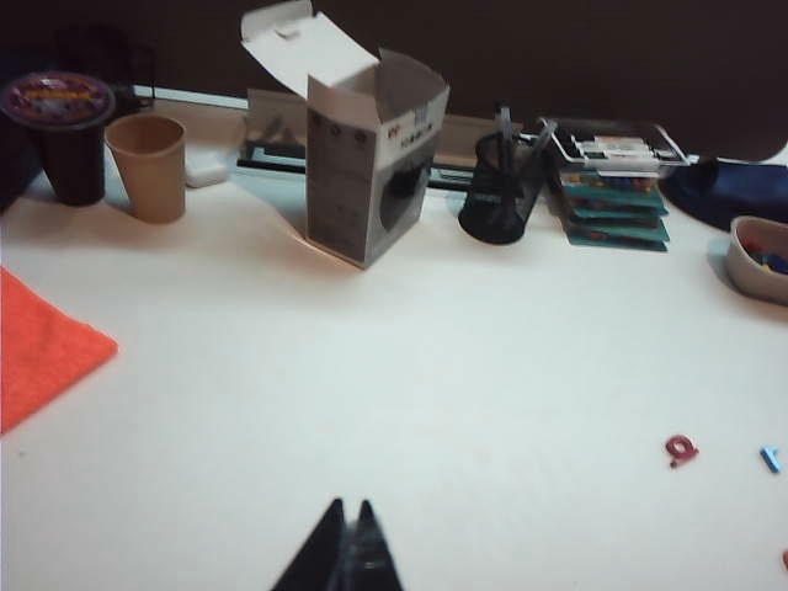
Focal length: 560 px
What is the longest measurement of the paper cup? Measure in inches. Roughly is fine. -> Estimated 4 inches.
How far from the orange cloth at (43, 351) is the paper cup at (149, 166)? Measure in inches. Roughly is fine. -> 8 inches or so.
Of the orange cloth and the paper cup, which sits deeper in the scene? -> The paper cup.
